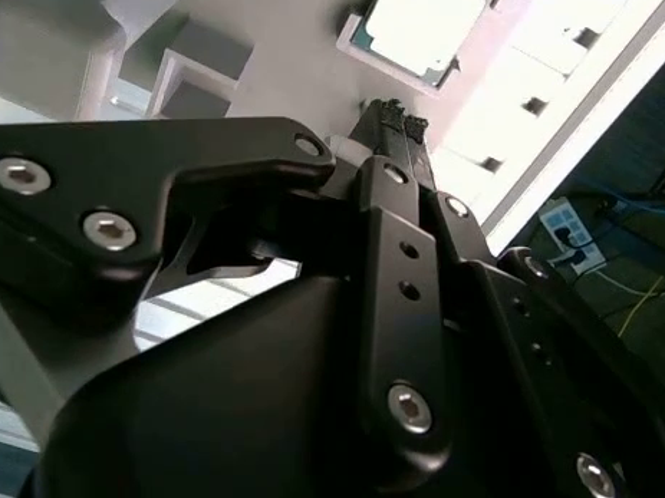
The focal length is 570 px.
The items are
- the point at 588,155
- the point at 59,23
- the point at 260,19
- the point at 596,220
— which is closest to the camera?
the point at 59,23

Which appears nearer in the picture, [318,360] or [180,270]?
[318,360]

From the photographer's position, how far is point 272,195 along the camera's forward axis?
11.4 centimetres

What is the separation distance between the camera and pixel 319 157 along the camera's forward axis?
11.9cm

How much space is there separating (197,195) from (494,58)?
219 mm

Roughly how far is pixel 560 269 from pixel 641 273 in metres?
0.196

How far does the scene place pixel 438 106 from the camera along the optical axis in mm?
290

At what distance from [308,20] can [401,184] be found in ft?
0.557

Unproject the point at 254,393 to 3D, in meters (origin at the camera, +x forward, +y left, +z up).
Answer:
(0.070, 0.010, -0.018)

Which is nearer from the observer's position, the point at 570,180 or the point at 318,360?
the point at 318,360

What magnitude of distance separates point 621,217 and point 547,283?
129.5 centimetres

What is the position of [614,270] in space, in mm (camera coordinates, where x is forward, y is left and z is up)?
(1387, -695, -53)

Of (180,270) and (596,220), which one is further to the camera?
(596,220)

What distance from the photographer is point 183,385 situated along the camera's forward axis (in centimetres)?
6.6

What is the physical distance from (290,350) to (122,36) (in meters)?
0.109

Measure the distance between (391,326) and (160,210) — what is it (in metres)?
0.037

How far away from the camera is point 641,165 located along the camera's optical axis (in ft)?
3.962

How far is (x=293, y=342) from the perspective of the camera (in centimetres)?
8.1

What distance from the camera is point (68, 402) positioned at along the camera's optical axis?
0.204 ft

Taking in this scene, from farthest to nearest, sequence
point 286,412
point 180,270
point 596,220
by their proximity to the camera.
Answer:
point 596,220
point 180,270
point 286,412

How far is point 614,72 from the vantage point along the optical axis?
27.7 centimetres

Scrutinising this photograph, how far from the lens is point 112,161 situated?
0.284 ft

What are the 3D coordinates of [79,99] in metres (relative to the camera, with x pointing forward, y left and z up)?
(0.147, 0.065, 0.039)
